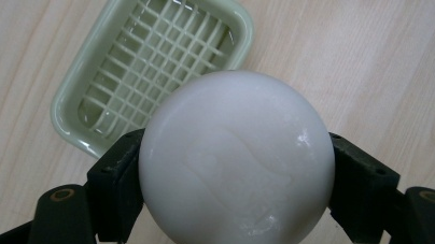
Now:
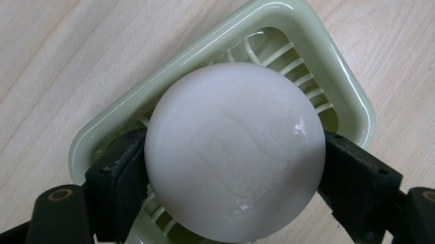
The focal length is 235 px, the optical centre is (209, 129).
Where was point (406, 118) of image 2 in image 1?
[317, 37]
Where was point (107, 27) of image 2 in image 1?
[66, 22]
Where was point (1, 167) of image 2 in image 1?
[16, 136]
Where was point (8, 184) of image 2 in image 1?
[23, 148]
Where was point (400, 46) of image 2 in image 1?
out of view
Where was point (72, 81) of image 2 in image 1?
[51, 65]
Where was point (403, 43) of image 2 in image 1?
out of view
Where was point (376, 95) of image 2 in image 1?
[285, 23]
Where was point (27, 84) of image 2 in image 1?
[22, 74]
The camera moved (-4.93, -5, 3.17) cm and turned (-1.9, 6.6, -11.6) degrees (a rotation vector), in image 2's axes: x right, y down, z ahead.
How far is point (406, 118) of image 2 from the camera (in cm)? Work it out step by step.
Match in image 1: (317, 37)
Lens distortion: small
With the camera's turn undone = (317, 37) rotated by (1.9, -6.6, 11.6) degrees = (303, 53)
Disparity in x = 303 - 406 = -103 px
Pixels from centre = 303 - 209 = 94 px
Depth = (focal length * move right - pixels from centre * move ahead) / disparity = (235 * (-4.93) - 94 * 3.17) / (-103) = (-1158.55 - 297.98) / (-103) = -1456.53 / (-103) = 14.1 cm
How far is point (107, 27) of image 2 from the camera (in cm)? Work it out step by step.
Match in image 1: (66, 22)
Lens distortion: small
With the camera's turn undone = (66, 22) rotated by (1.9, -6.6, 11.6) degrees = (52, -29)
Disparity in y = -29 - 27 = -56 px
Pixels from centre = -29 - 129 = -158 px
Depth = (focal length * move down - pixels from centre * move ahead) / disparity = (235 * (-5) - (-158) * 3.17) / (-56) = (-1175 - (-500.86)) / (-56) = -674.14 / (-56) = 12.0 cm
